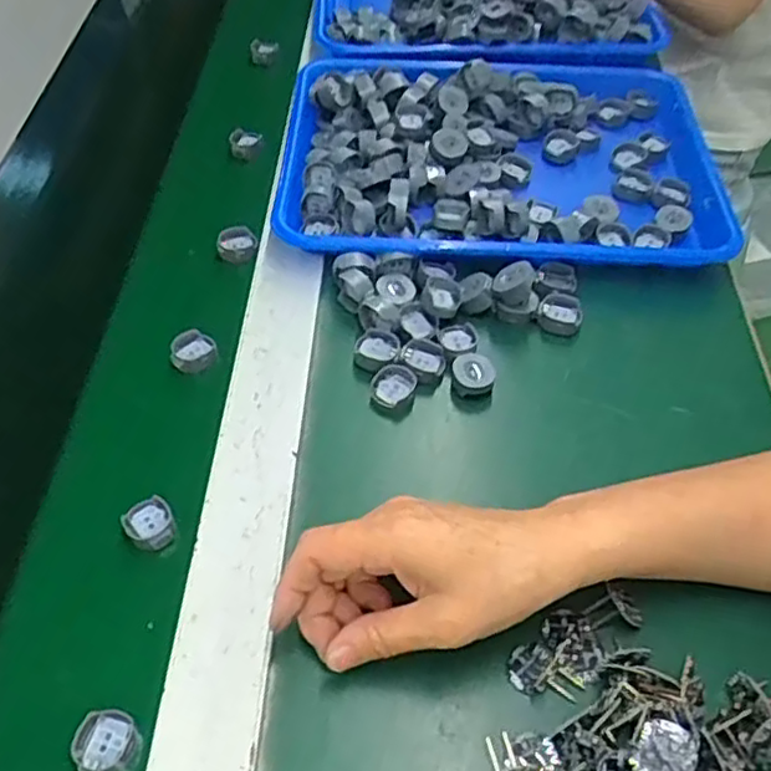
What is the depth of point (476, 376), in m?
0.482
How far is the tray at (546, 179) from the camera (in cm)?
62.1
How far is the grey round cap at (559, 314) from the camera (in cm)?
52.9
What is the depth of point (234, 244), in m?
0.579
